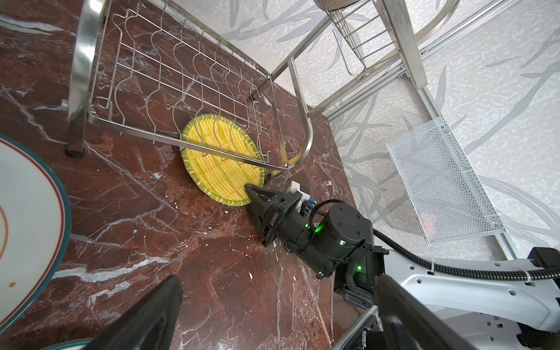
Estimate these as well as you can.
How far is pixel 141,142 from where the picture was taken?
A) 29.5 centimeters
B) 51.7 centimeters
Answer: A
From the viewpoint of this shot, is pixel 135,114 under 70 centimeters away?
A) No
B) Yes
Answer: B
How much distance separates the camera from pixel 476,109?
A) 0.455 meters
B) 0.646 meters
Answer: B
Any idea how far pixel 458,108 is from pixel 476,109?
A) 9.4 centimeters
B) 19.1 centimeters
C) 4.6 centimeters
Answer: C
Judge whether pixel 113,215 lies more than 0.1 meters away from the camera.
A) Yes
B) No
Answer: A
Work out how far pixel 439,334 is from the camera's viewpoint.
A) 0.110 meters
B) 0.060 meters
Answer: B
